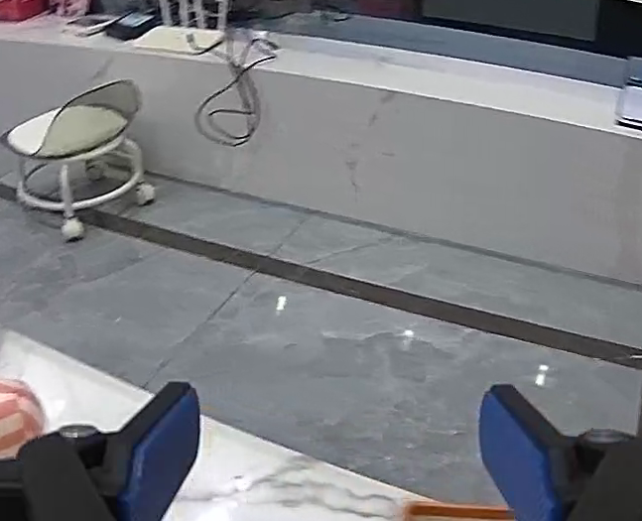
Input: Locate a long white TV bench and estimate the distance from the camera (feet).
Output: (454,120), 4.5 ft
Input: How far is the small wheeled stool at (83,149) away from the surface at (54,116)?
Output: 0.5 ft.
